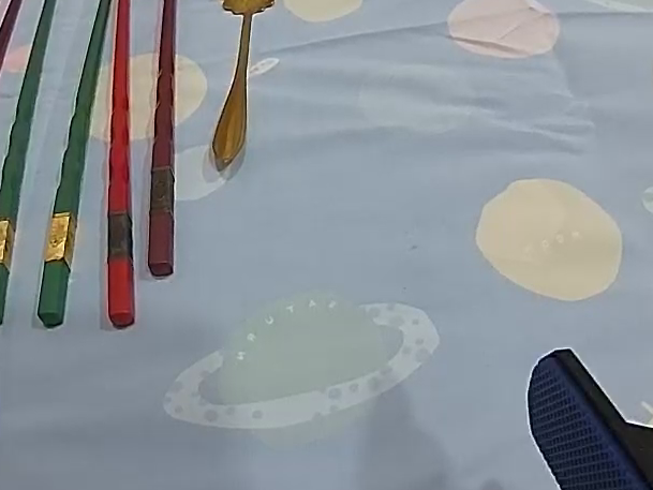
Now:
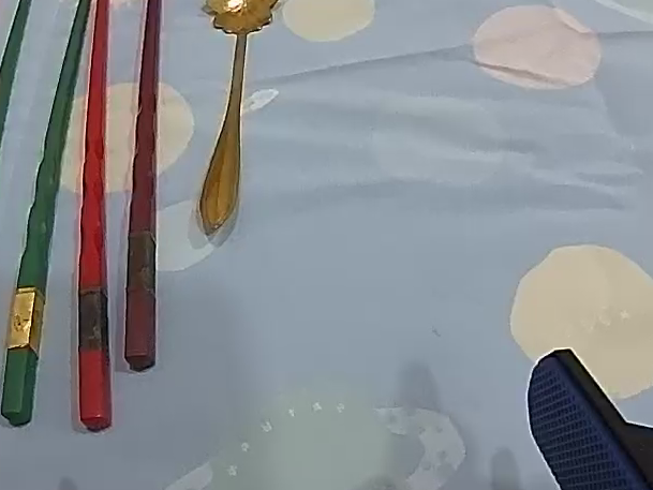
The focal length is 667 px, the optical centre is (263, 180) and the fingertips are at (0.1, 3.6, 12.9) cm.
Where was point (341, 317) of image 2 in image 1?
[332, 234]
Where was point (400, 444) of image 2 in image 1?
[383, 333]
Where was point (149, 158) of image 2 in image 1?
[168, 112]
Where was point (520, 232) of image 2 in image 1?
[485, 169]
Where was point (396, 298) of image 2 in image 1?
[378, 219]
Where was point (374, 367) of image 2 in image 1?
[360, 273]
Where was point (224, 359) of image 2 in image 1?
[233, 267]
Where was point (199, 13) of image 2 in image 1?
out of view
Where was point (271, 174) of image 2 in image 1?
[273, 124]
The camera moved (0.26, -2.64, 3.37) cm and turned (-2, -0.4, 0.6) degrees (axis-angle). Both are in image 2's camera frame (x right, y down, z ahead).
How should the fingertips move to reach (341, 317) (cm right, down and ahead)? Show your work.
Match in image 1: (332, 234)
Lens distortion: small
Corrected for the turn = (332, 234) rotated by (2, 0.4, -0.6) degrees = (337, 210)
Parallax in y = 210 − 317 = -107 px
Pixels from centre = 210 − 180 = 30 px
Depth = (focal length × move down − pixels from centre × move ahead) ÷ parallax = (667 × (-2.64) − 30 × 3.37) ÷ (-107) = (-1760.88 − 101.1) ÷ (-107) = -1861.98 ÷ (-107) = 17.4 cm
Right of the camera = (x − centre x) × depth ÷ focal length = (341 − 263) × 17.4 ÷ 667 = 2.0 cm
Down from the camera = (y − centre y) × depth ÷ focal length = (317 − 180) × 17.4 ÷ 667 = 3.6 cm
From the fingertips = (right, down, depth) − fingertips = (2.0, 3.6, 17.4) − (0.1, 3.6, 12.9) = (1.9, 0.0, 4.5) cm
Between the fingers? no
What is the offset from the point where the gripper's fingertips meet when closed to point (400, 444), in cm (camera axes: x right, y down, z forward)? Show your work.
Match in image 1: (383, 333)
Lens distortion: too large to triangulate
Depth by eye ≈ 14.6 cm
Right of the camera ≈ 3.2 cm
Down from the camera ≈ 6.2 cm
From the fingertips = (right, down, depth) − fingertips = (3.2, 6.2, 14.6) − (0.1, 3.6, 12.9) = (3.1, 2.6, 1.7) cm
Between the fingers? no
